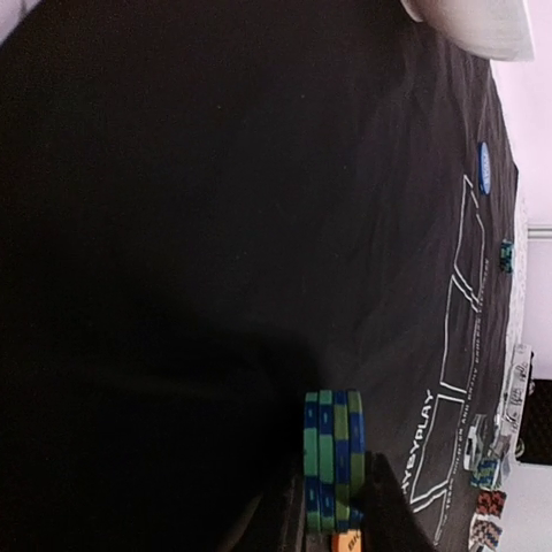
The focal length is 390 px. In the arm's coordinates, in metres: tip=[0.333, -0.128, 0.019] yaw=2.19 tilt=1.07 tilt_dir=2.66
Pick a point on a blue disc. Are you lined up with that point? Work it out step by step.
Blue disc: pixel (485, 166)
Spot straight below the gripper: (286, 454)
Error right in the picture ≈ 0.283 m
Error up in the picture ≈ 0.140 m
Picture right, in the arm's axes = (cos(yaw), sin(yaw)) = (cos(2.19), sin(2.19)) = (-0.580, 0.814)
Picture up, in the arm's axes = (-sin(yaw), cos(yaw)) = (-0.814, -0.580)
Move = error right × picture right + error up × picture up = 0.283 × (-0.580, 0.814) + 0.140 × (-0.814, -0.580) = (-0.278, 0.149) m
New position = tip + move = (0.333, -0.128) + (-0.278, 0.149) = (0.055, 0.021) m
Length of the move = √((-0.278)² + 0.149²) = 0.315 m
Lined up (within 0.02 m)? 0.315 ≥ 0.02, so no
